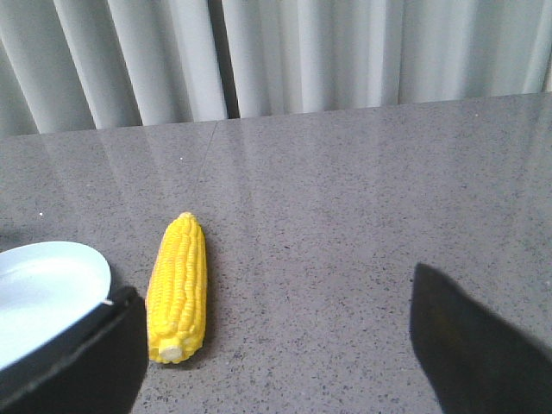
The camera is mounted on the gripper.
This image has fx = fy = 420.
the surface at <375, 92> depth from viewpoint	730 mm
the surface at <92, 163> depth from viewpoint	656 mm
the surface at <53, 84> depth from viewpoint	747 mm
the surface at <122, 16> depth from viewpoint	670 mm
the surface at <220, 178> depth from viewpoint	580 mm
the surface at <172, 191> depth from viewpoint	563 mm
